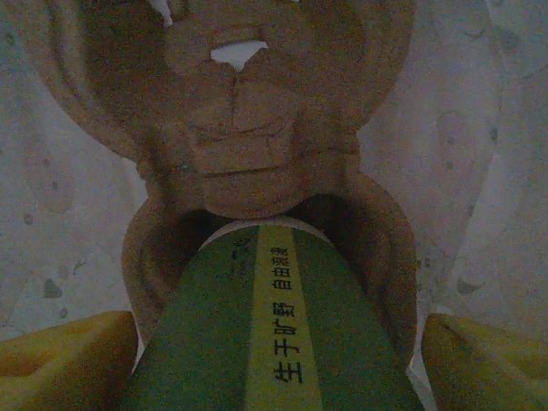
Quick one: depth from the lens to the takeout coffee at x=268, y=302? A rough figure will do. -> Somewhere near 8 centimetres.
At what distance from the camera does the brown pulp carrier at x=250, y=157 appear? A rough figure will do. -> It's about 12 centimetres away.
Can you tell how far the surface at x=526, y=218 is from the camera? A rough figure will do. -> About 16 centimetres.
